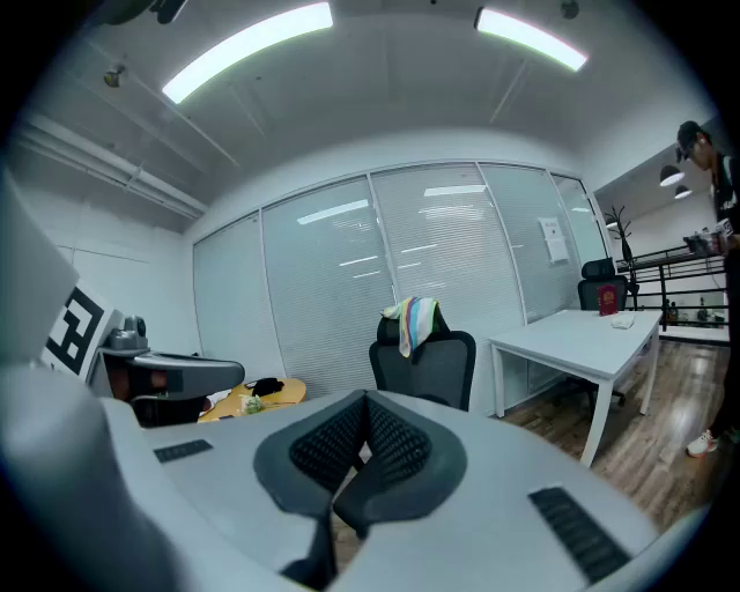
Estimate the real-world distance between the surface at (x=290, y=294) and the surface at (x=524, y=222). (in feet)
7.0
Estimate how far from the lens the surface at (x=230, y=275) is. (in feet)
4.5
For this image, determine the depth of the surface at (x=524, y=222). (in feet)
3.9
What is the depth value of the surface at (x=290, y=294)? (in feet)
4.4
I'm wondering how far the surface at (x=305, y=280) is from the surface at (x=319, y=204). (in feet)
2.2
